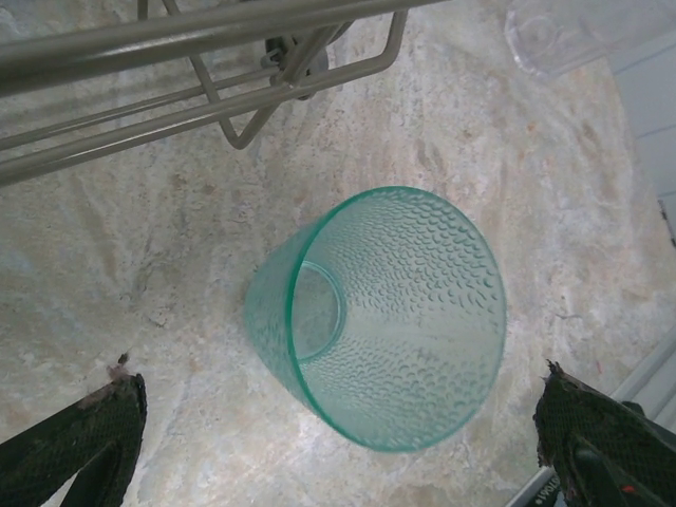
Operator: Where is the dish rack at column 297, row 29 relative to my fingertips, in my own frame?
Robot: left: 8 mm, then up: 75 mm, then forward: 14 mm
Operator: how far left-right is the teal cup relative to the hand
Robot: right: 29 mm
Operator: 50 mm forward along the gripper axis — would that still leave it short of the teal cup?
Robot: yes
